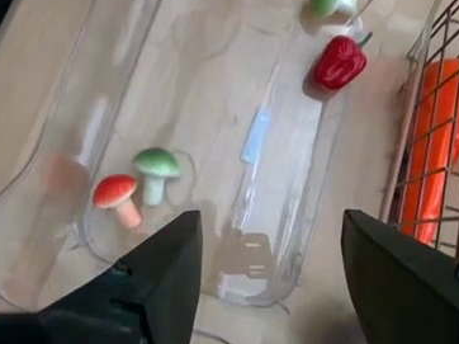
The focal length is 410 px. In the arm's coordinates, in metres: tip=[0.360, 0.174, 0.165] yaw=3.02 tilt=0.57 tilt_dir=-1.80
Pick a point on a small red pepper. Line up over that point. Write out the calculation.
Small red pepper: pixel (340, 61)
Where the gripper would land: (227, 251)
Gap right in the picture ≈ 0.072 m
Gap up in the picture ≈ 0.123 m
Picture right, in the arm's axes = (cos(yaw), sin(yaw)) = (cos(3.02), sin(3.02)) = (-0.993, 0.121)
Picture up, in the arm's axes = (-sin(yaw), cos(yaw)) = (-0.121, -0.993)
Move = gap right × picture right + gap up × picture up = 0.072 × (-0.993, 0.121) + 0.123 × (-0.121, -0.993) = (-0.086, -0.113) m
Target = tip + move = (0.360, 0.174) + (-0.086, -0.113) = (0.274, 0.061) m
Distance to move = √((-0.086)² + (-0.113)²) = 0.142 m
Lined up before the move (within 0.02 m)? 0.142 ≥ 0.02, so no
